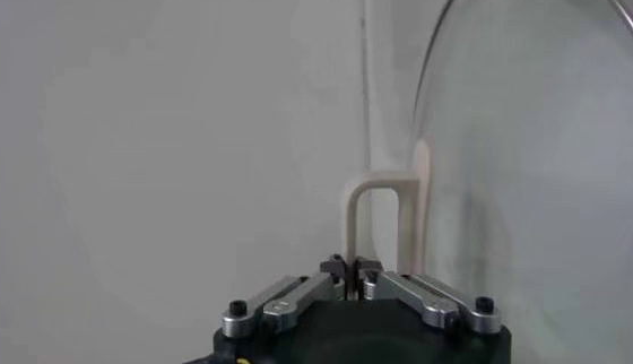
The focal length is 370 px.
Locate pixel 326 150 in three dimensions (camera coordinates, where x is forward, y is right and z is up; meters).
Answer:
(0.614, 0.016, 0.051)

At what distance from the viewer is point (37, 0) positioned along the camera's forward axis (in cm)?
55.0

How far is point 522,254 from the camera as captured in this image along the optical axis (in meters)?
0.18

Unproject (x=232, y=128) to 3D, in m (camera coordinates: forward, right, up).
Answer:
(0.600, -0.135, 0.086)

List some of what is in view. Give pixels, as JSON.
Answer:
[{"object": "glass", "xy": [553, 170]}]

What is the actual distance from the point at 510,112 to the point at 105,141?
1.964 ft

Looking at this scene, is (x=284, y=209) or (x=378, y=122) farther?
(x=284, y=209)

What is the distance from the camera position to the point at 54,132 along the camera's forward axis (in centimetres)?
59.0

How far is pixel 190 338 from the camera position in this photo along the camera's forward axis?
0.67 m

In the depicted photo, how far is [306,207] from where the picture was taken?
63.2 cm

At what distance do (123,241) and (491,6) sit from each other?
2.081 feet

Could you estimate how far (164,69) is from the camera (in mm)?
577

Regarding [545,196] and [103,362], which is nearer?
[545,196]

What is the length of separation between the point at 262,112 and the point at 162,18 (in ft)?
0.66

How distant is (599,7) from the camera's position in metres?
0.12

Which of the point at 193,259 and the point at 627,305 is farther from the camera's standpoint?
the point at 193,259

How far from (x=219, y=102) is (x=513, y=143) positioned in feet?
1.62

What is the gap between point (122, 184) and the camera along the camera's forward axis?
0.61 m
